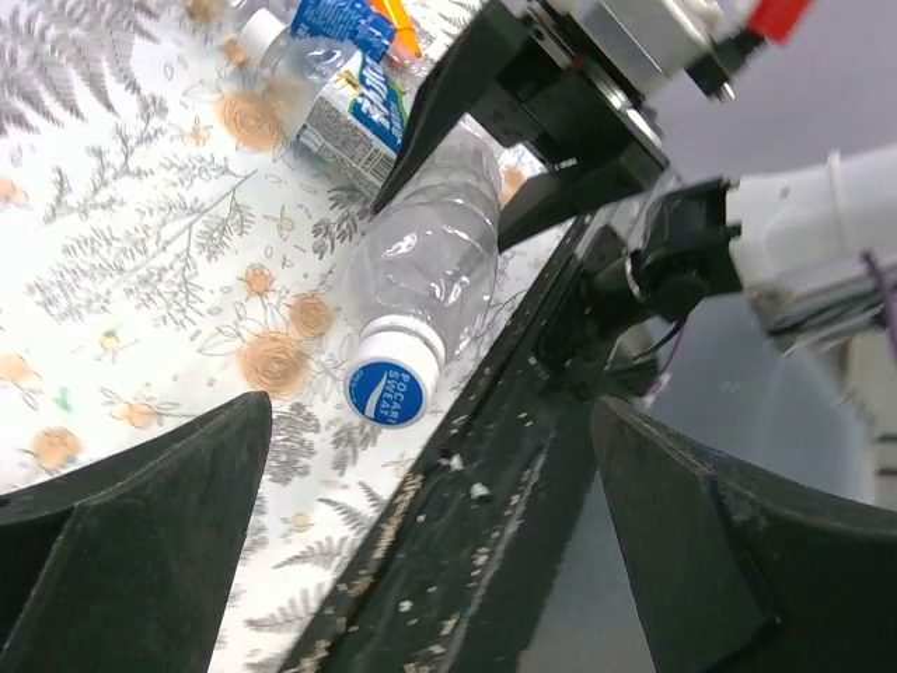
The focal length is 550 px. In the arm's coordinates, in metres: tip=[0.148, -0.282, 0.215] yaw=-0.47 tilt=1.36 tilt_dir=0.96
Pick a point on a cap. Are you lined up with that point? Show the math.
Cap: pixel (393, 390)
Spot straight below the gripper: (241, 503)
Error right in the image ≈ 0.002 m
Error up in the image ≈ 0.013 m
Image right, in the arm's axes = (cos(yaw), sin(yaw)) = (cos(-0.47), sin(-0.47)) = (0.892, -0.453)
Image up, in the arm's axes = (-sin(yaw), cos(yaw)) = (0.453, 0.892)
Move = error right * image right + error up * image up = 0.002 * (0.892, -0.453) + 0.013 * (0.453, 0.892) = (0.008, 0.011) m
Target = tip + move = (0.148, -0.282) + (0.008, 0.011) = (0.156, -0.271) m
Length of the move = sqrt(0.008^2 + 0.011^2) = 0.014 m
Lined up (within 0.02 m)? 0.014 < 0.02, so yes
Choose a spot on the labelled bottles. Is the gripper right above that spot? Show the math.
Labelled bottles: pixel (351, 119)
Spot straight below the gripper: (241, 503)
Error right in the image ≈ 0.015 m
Error up in the image ≈ 0.229 m
Image right, in the arm's axes = (cos(yaw), sin(yaw)) = (cos(-0.47), sin(-0.47)) = (0.892, -0.453)
Image up, in the arm's axes = (-sin(yaw), cos(yaw)) = (0.453, 0.892)
Move = error right * image right + error up * image up = 0.015 * (0.892, -0.453) + 0.229 * (0.453, 0.892) = (0.117, 0.197) m
Target = tip + move = (0.148, -0.282) + (0.117, 0.197) = (0.265, -0.085) m
Length of the move = sqrt(0.117^2 + 0.197^2) = 0.229 m
Lined up (within 0.02 m)? 0.229 >= 0.02, so no
